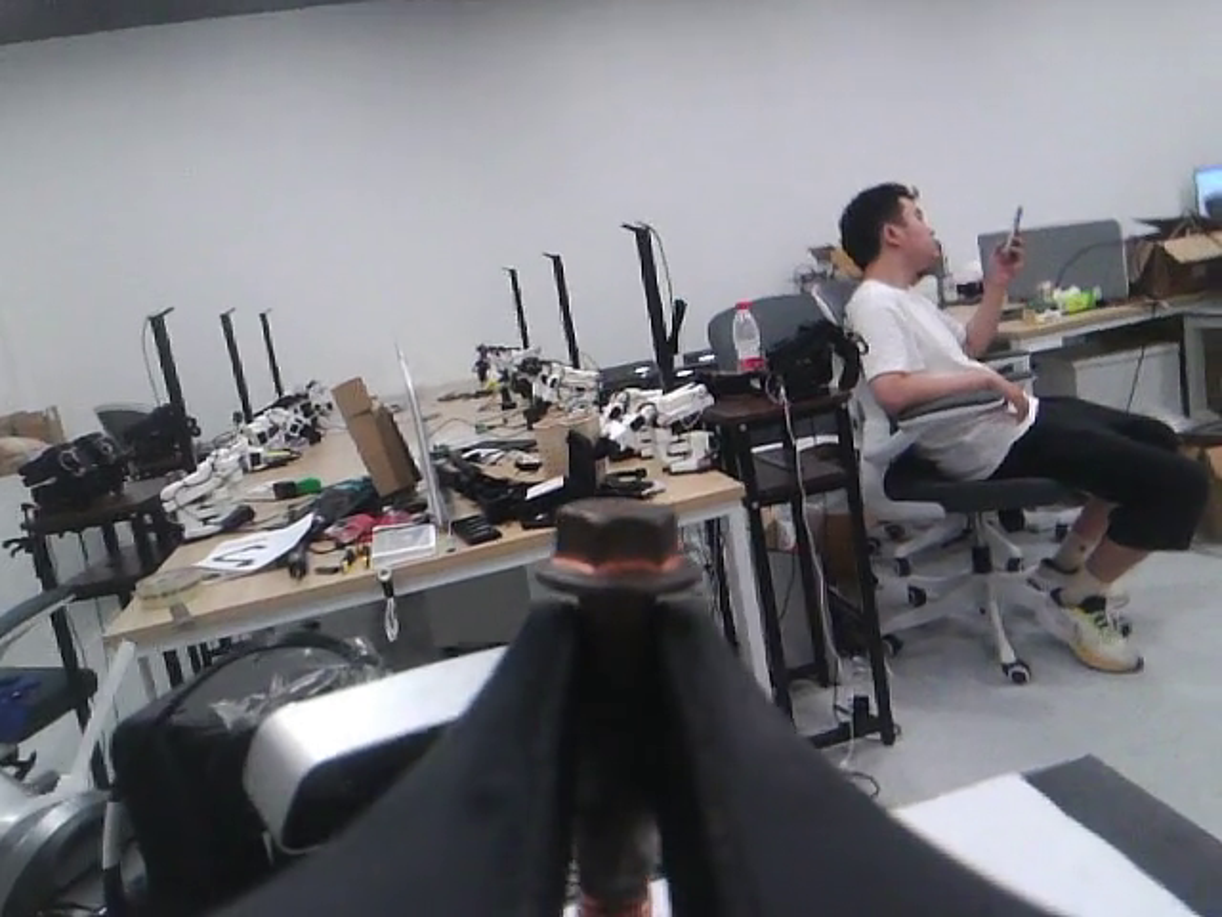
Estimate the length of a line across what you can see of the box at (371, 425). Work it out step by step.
Real size ≈ 31.5 cm
Opposite edges: (351, 381), (402, 490)
Apparent size = √((402 - 351)² + (490 - 381)²) = 120 px
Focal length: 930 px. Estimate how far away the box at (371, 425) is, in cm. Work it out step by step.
Depth = focal length × real size / apparent size = 930 × 31.5 / 120 = 244.1 cm
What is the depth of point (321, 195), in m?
3.81
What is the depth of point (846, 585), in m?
2.68
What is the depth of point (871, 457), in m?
2.56
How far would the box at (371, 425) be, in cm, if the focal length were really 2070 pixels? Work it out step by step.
Depth = focal length × real size / apparent size = 2070 × 31.5 / 120 = 543.4 cm
